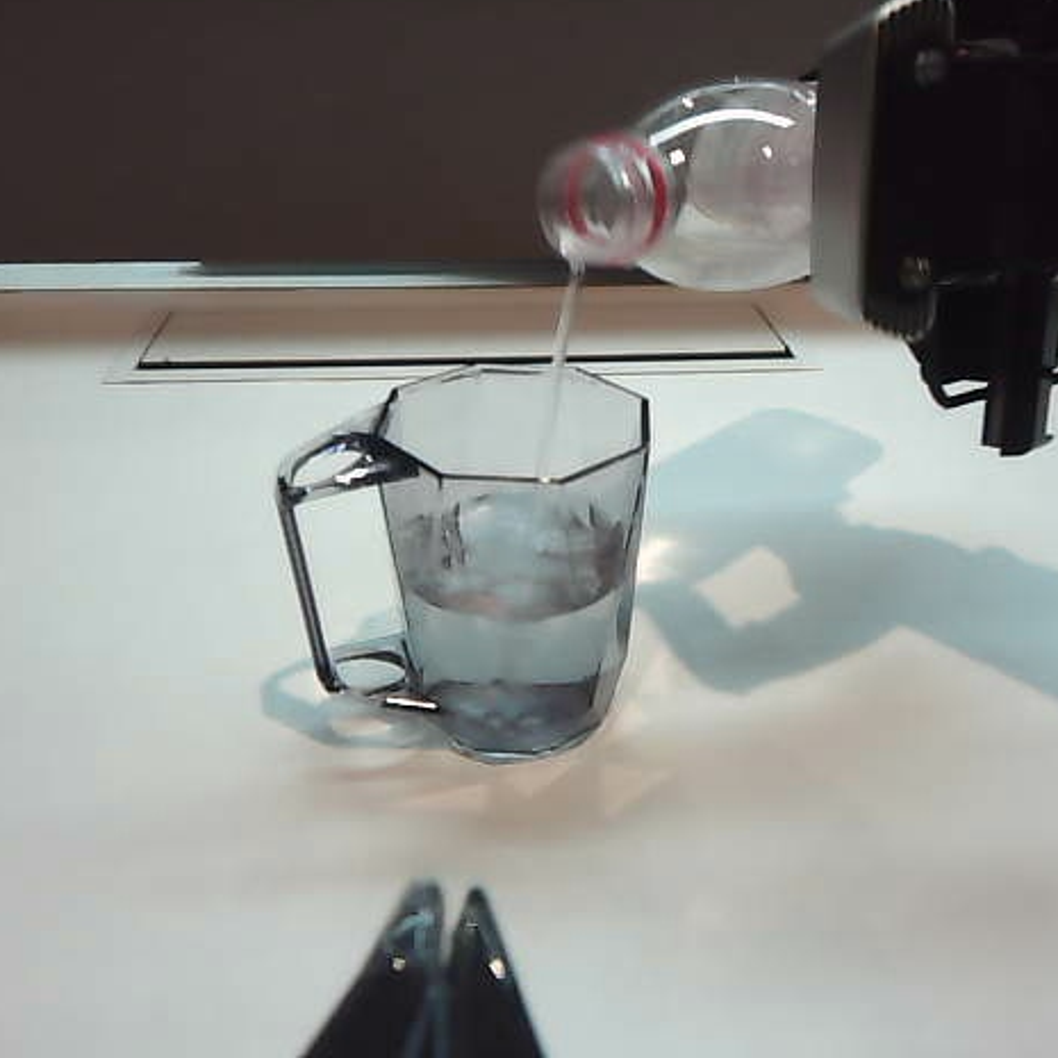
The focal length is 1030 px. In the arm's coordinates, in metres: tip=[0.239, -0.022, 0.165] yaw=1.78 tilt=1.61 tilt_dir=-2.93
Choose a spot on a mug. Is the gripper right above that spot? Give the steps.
Mug: at (517, 560)
Spot straight below the gripper: below the image
Error right in the image ≈ -0.003 m
Error up in the image ≈ 0.175 m
Image right, in the arm's axes = (cos(yaw), sin(yaw)) = (cos(1.78), sin(1.78)) = (-0.208, 0.978)
Image up, in the arm's axes = (-sin(yaw), cos(yaw)) = (-0.978, -0.208)
Move = error right × image right + error up × image up = -0.003 × (-0.208, 0.978) + 0.175 × (-0.978, -0.208) = (-0.171, -0.039) m
New position = tip + move = (0.239, -0.022) + (-0.171, -0.039) = (0.068, -0.061) m
Length of the move = √((-0.171)² + (-0.039)²) = 0.175 m
Lined up (within 0.02 m)? 0.175 ≥ 0.02, so no
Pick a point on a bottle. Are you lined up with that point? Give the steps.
Bottle: at (715, 171)
Spot straight below the gripper: below the image
Error right in the image ≈ 0.050 m
Error up in the image ≈ 0.218 m
Image right, in the arm's axes = (cos(yaw), sin(yaw)) = (cos(1.78), sin(1.78)) = (-0.208, 0.978)
Image up, in the arm's axes = (-sin(yaw), cos(yaw)) = (-0.978, -0.208)
Move = error right × image right + error up × image up = 0.050 × (-0.208, 0.978) + 0.218 × (-0.978, -0.208) = (-0.224, 0.004) m
New position = tip + move = (0.239, -0.022) + (-0.224, 0.004) = (0.015, -0.018) m
Length of the move = √((-0.224)² + 0.004²) = 0.224 m
Lined up (within 0.02 m)? 0.224 ≥ 0.02, so no
